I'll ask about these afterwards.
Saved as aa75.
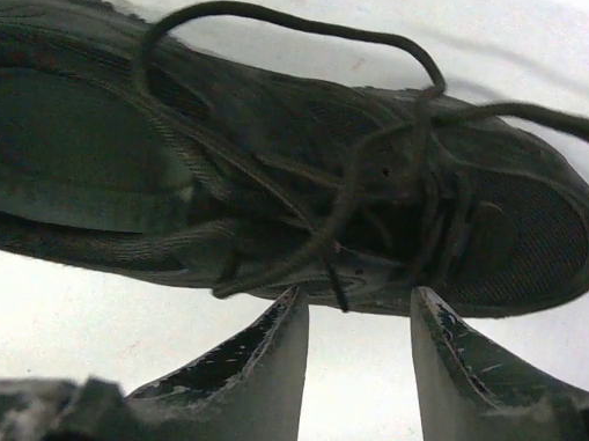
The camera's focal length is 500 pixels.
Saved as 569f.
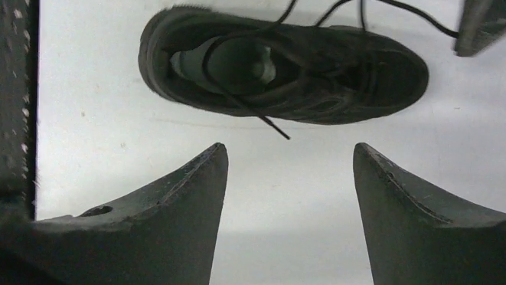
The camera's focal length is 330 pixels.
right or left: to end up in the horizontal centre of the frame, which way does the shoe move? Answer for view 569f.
left
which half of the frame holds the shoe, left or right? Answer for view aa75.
left
